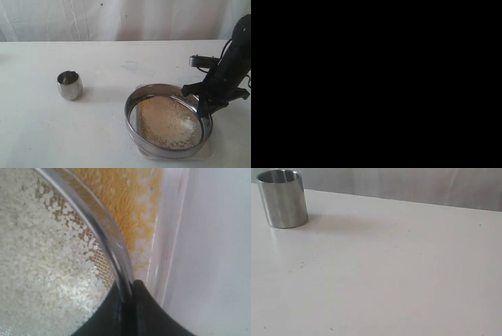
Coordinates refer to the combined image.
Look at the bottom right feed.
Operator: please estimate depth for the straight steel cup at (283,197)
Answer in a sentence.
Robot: The straight steel cup at (283,197) sits about 56.7 centimetres away.
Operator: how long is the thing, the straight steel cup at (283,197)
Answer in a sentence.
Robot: It comes to about 10.9 centimetres.
